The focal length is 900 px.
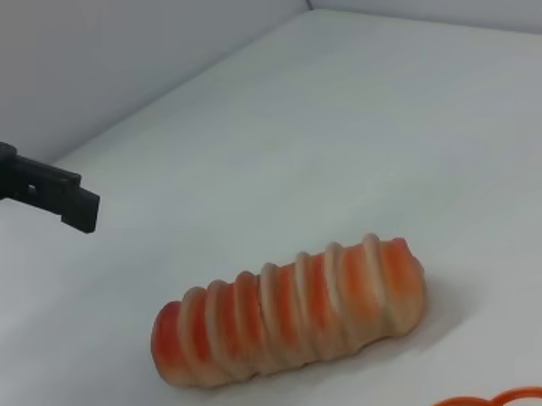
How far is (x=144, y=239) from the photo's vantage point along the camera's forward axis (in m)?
0.657

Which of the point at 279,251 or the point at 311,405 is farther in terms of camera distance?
the point at 279,251

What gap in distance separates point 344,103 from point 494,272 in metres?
0.287

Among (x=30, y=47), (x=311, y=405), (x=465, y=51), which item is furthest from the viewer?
(x=30, y=47)

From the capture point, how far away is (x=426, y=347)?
1.423ft

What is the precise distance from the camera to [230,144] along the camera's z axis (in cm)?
74.5

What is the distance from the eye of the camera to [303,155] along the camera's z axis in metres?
0.668

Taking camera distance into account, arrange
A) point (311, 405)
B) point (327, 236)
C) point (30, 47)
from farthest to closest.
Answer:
1. point (30, 47)
2. point (327, 236)
3. point (311, 405)

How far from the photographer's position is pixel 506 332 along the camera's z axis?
421mm

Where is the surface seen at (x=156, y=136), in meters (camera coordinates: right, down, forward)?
(-0.106, -0.062, 0.834)

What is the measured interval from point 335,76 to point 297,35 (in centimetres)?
15.5

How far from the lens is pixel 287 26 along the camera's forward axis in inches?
37.60

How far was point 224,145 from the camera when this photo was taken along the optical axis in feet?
2.454

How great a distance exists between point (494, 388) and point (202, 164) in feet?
1.275

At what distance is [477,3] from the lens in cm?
73.2

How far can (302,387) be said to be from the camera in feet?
1.456

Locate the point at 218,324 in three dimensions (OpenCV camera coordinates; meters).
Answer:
(-0.025, 0.059, 0.439)

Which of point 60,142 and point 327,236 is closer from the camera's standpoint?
point 327,236

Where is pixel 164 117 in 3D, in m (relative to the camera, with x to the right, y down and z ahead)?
(-0.103, -0.083, 0.872)

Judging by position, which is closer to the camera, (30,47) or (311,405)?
(311,405)

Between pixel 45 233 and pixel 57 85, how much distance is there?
19.5 centimetres

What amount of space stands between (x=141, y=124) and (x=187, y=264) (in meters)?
0.314

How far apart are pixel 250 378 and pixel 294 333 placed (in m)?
0.053
